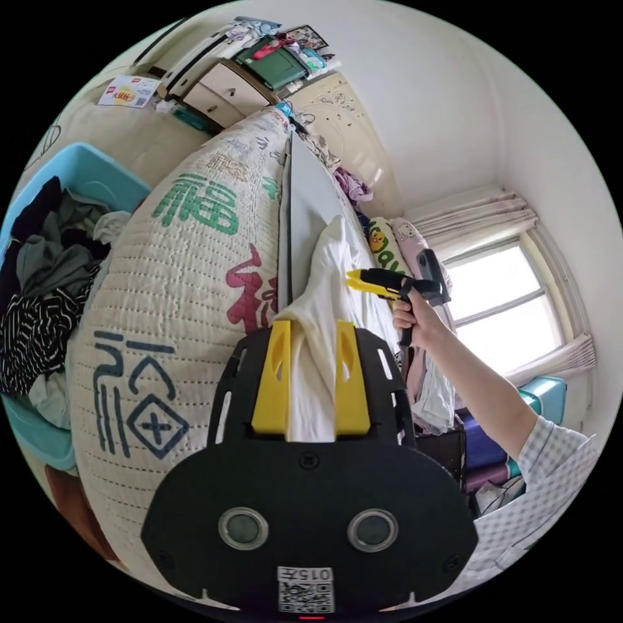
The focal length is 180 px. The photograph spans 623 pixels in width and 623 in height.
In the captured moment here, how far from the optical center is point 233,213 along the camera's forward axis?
206mm

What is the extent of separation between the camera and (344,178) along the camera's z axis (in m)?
1.48

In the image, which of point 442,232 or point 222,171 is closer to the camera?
point 222,171

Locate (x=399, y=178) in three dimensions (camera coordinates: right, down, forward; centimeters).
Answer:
(110.3, -177.5, 177.0)

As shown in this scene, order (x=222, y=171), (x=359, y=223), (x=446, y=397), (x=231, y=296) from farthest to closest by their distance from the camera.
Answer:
(x=359, y=223)
(x=446, y=397)
(x=222, y=171)
(x=231, y=296)

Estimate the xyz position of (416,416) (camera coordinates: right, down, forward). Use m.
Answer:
(0.463, 0.442, 0.671)

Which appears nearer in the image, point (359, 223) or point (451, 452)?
point (451, 452)

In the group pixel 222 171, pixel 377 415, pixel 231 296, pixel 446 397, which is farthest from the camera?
pixel 446 397

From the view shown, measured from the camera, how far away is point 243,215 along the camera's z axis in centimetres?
22.1

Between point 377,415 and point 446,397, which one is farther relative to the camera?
point 446,397

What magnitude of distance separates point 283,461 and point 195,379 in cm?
10.3

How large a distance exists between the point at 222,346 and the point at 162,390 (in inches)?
2.47

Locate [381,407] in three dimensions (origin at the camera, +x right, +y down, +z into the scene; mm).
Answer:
(28, 37, 67)

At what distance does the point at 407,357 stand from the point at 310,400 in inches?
33.13

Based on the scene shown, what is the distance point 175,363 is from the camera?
0.346 ft

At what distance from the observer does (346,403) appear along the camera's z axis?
7.0 centimetres

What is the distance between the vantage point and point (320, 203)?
524mm

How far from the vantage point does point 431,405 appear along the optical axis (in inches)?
26.58

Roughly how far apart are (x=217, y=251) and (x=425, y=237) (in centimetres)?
246.1

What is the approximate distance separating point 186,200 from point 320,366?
0.797ft

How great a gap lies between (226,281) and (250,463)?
0.16 metres

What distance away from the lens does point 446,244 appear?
171.4cm

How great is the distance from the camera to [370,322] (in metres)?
0.50
